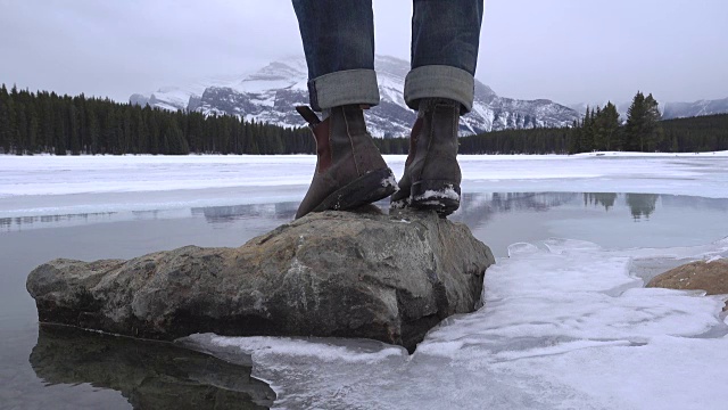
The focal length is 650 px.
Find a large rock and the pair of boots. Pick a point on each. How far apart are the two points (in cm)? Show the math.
Large rock: pixel (280, 284), depth ≈ 85.1 cm
Pair of boots: pixel (371, 172), depth ≈ 100.3 cm
Gap across the image ≈ 19.6 cm
Depth gap = 100.3 - 85.1 = 15.2 cm
Distance = √(gap across the image² + depth gap²) = √(19.6² + 15.2²) = 24.8 cm
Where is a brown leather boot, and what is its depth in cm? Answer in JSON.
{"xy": [432, 160], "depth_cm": 103.1}
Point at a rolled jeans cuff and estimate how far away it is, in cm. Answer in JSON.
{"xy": [344, 89], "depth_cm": 97.4}
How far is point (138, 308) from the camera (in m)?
0.889
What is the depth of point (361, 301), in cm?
83.1
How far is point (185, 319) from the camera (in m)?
0.870
